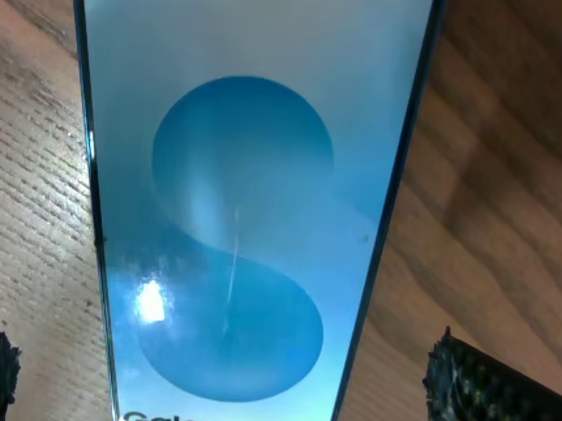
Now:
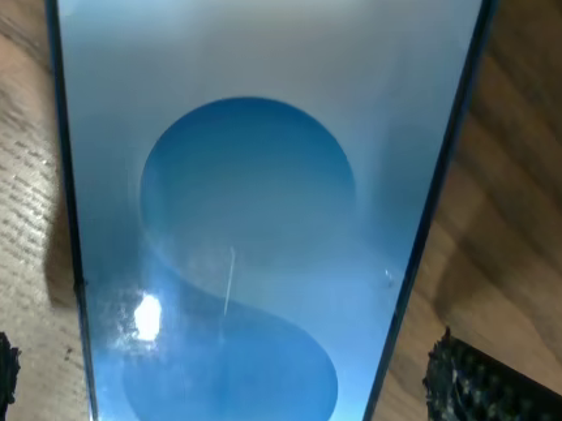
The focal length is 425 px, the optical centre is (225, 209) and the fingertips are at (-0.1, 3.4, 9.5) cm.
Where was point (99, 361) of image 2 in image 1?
[116, 315]
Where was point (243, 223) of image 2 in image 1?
[237, 185]
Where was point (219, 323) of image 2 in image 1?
[222, 277]
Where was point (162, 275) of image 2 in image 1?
[172, 232]
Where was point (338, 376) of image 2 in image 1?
[323, 321]
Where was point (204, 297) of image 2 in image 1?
[209, 252]
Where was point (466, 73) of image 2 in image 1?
[425, 53]
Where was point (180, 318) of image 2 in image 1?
[188, 272]
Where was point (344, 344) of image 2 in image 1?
[328, 292]
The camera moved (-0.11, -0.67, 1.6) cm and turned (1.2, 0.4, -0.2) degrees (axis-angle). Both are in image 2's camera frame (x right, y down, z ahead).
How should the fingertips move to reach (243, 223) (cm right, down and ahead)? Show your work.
Same point in image 1: (237, 185)
Lens distortion: small
Corrected for the turn = (237, 185) rotated by (-1.2, -0.4, 0.2) degrees = (234, 194)
Shift in y = 194 - 223 = -29 px
Pixels from centre = 194 - 209 = -15 px
Depth = (focal length * move down - pixels from centre * move ahead) / shift = (425 * (-0.67) - (-15) * 1.6) / (-29) = (-284.75 - (-24)) / (-29) = -260.75 / (-29) = 9.0 cm
Right of the camera = (x - centre x) * depth / focal length = (243 - 225) * 9.0 / 425 = 0.4 cm
Down from the camera = (y - centre y) * depth / focal length = (223 - 209) * 9.0 / 425 = 0.3 cm
Offset = (right, down, depth) - fingertips = (0.4, 0.3, 9.0) - (-0.1, 3.4, 9.5) = (0.5, -3.1, -0.5) cm
Between the fingers? no
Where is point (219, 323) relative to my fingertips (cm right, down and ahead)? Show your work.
Same point in image 1: (222, 277)
Lens distortion: small
Corrected for the turn = (222, 277) rotated by (-1.2, -0.4, 0.2) degrees = (219, 286)
Shift in y = 286 - 323 = -37 px
Pixels from centre = 286 - 209 = 77 px
Depth = (focal length * move down - pixels from centre * move ahead) / shift = (425 * (-0.67) - 77 * 1.6) / (-37) = (-284.75 - 123.2) / (-37) = -407.95 / (-37) = 11.0 cm
Right of the camera = (x - centre x) * depth / focal length = (219 - 225) * 11.0 / 425 = -0.2 cm
Down from the camera = (y - centre y) * depth / focal length = (323 - 209) * 11.0 / 425 = 3.0 cm
Offset = (right, down, depth) - fingertips = (-0.2, 3.0, 11.0) - (-0.1, 3.4, 9.5) = (-0.1, -0.4, 1.5) cm
Between the fingers? no
